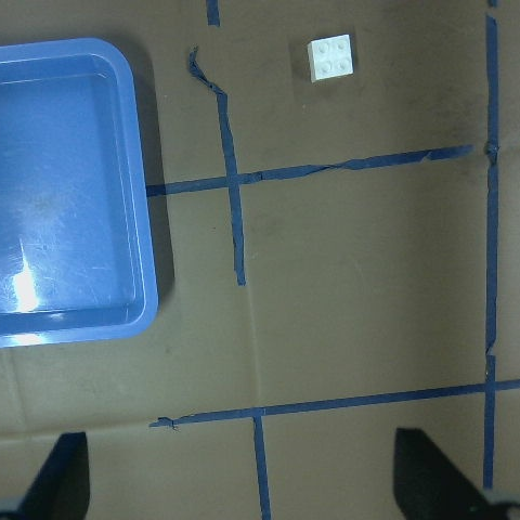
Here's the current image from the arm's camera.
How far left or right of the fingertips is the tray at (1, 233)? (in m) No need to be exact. 0.20 to the left
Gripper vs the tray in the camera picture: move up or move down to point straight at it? up
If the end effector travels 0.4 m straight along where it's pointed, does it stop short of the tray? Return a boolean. false
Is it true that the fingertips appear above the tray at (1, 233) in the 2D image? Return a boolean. false
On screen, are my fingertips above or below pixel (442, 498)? above
